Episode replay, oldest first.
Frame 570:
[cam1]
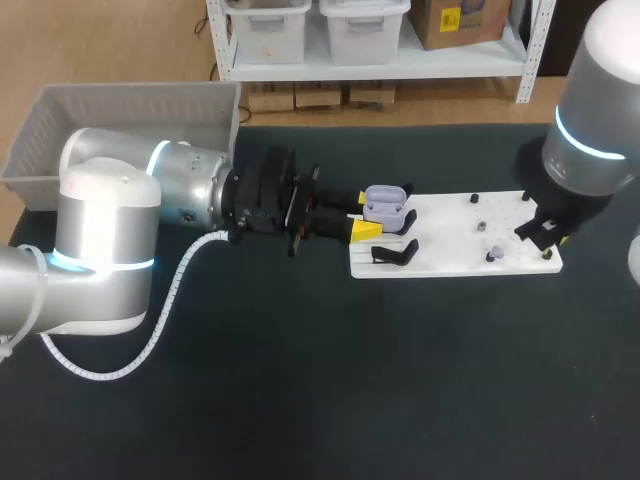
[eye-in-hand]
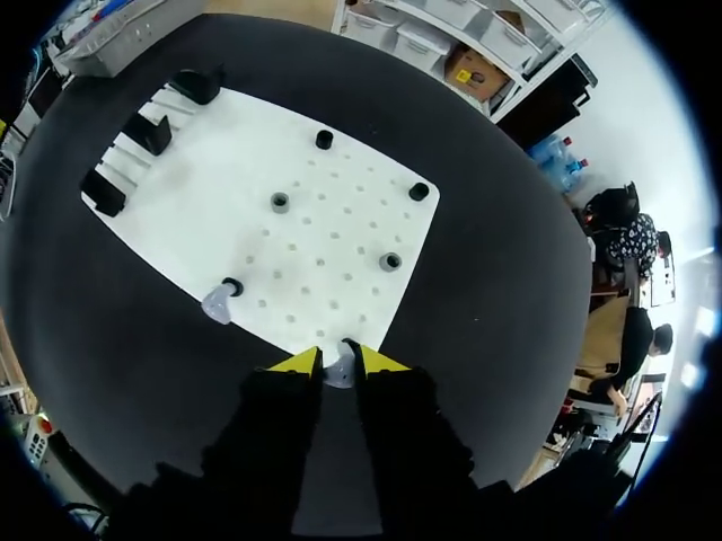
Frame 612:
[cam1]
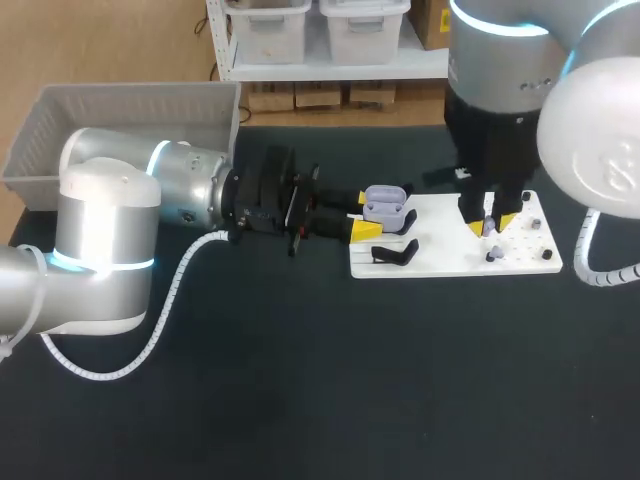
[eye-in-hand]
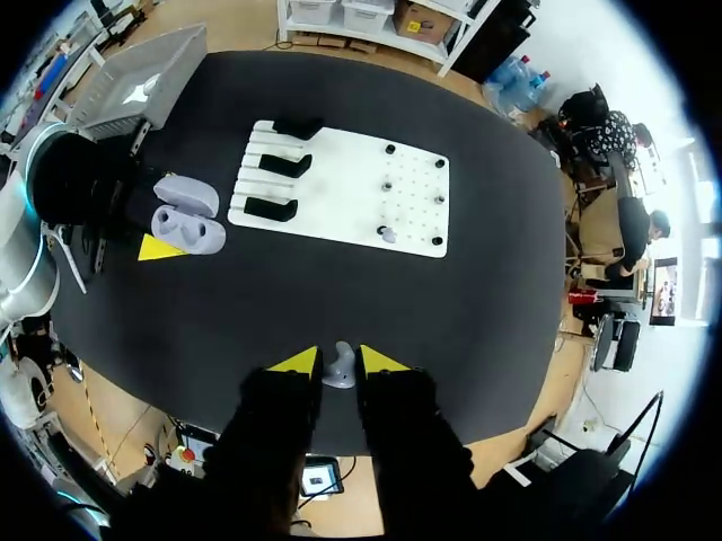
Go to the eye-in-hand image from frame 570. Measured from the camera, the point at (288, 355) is 0.142m away.
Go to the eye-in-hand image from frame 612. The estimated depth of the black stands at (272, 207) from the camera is 0.263m.
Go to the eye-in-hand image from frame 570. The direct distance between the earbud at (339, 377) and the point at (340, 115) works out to 0.196m.
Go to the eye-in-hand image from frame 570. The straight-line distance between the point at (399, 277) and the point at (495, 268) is 0.103m.
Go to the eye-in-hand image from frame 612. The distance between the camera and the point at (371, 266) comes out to 0.305m.
